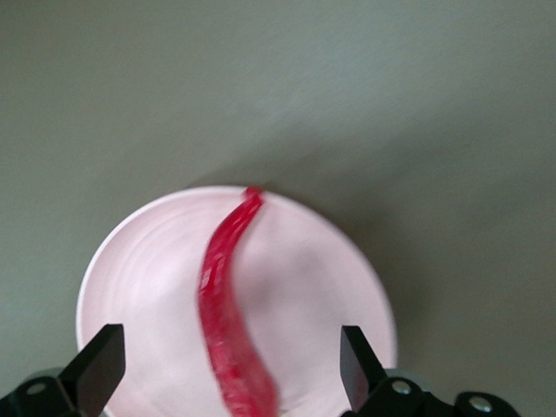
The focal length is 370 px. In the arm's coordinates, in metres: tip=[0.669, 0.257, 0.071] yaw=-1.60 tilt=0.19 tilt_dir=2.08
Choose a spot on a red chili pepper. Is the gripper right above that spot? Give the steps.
Red chili pepper: pixel (229, 314)
Where the gripper would land: (259, 271)
Offset right in the picture ≈ -0.018 m
Offset up in the picture ≈ -0.027 m
Picture right, in the arm's axes = (cos(yaw), sin(yaw)) = (cos(-1.60), sin(-1.60)) = (-0.029, -1.000)
Picture up, in the arm's axes = (-sin(yaw), cos(yaw)) = (1.000, -0.029)
Move = offset right × picture right + offset up × picture up = -0.018 × (-0.029, -1.000) + (-0.027) × (1.000, -0.029) = (-0.026, 0.019) m
New position = tip + move = (0.669, 0.257) + (-0.026, 0.019) = (0.643, 0.276) m
Length of the move = √((-0.026)² + 0.019²) = 0.032 m
Lined up (within 0.02 m)? 0.032 ≥ 0.02, so no
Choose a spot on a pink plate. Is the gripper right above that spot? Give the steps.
Pink plate: pixel (141, 275)
Where the gripper would land: (259, 271)
Offset right in the picture ≈ -0.079 m
Offset up in the picture ≈ -0.005 m
Picture right, in the arm's axes = (cos(yaw), sin(yaw)) = (cos(-1.60), sin(-1.60)) = (-0.029, -1.000)
Picture up, in the arm's axes = (-sin(yaw), cos(yaw)) = (1.000, -0.029)
Move = offset right × picture right + offset up × picture up = -0.079 × (-0.029, -1.000) + (-0.005) × (1.000, -0.029) = (-0.003, 0.079) m
New position = tip + move = (0.669, 0.257) + (-0.003, 0.079) = (0.666, 0.336) m
Length of the move = √((-0.003)² + 0.079²) = 0.079 m
Lined up (within 0.02 m)? 0.079 ≥ 0.02, so no
